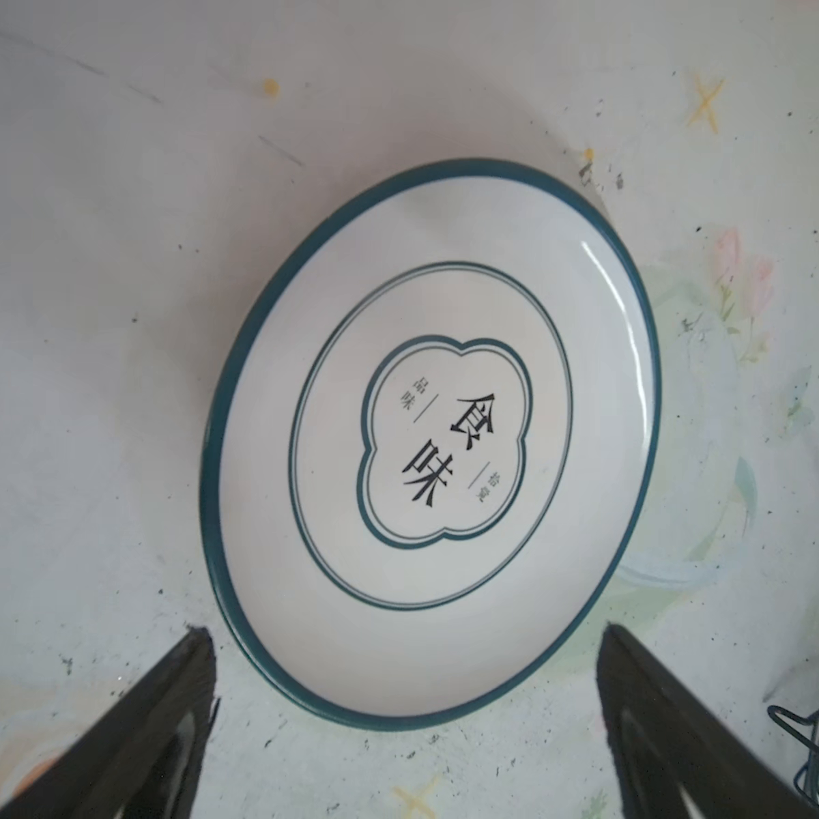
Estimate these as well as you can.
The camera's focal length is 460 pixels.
Sideways move to line up with the lone plate at pixel (x=430, y=439), please. (in m) Just the number. Positive means right.
Answer:
0.009
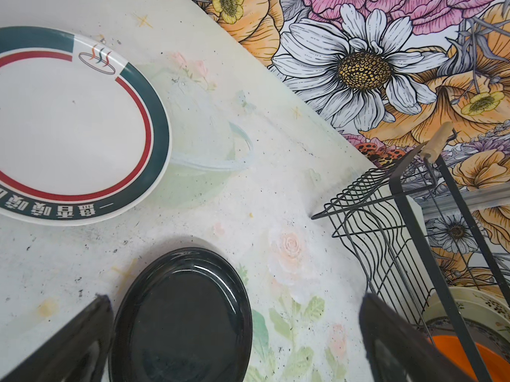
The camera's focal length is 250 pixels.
Sideways move to line up with the black plate at pixel (x=183, y=324), please. (in m) Just the number. Count right as positive.
Answer:
-0.052
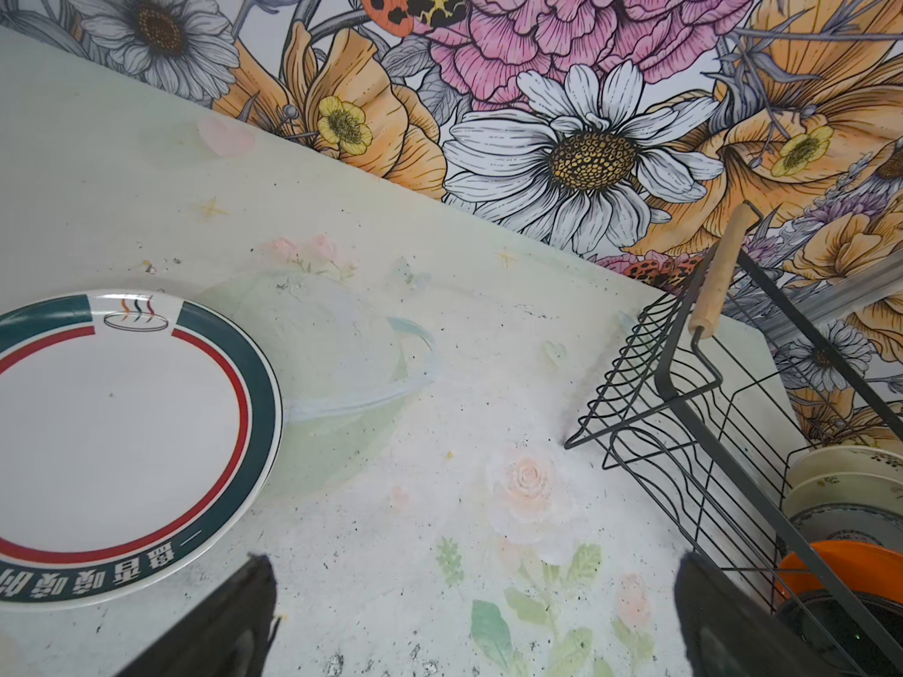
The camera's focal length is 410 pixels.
Sideways move to line up with the white teal-rimmed plate at pixel (x=95, y=439), please. (in m) Just the number. Use signs: + is right.
Answer:
-0.231
